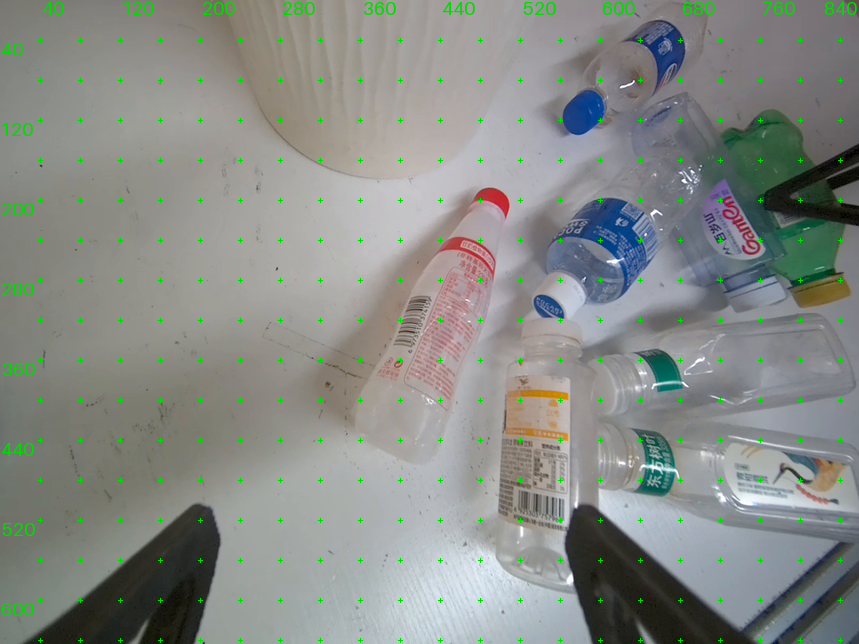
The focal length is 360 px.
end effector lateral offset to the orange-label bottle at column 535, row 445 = right: 87 mm
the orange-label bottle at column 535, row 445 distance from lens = 215 mm
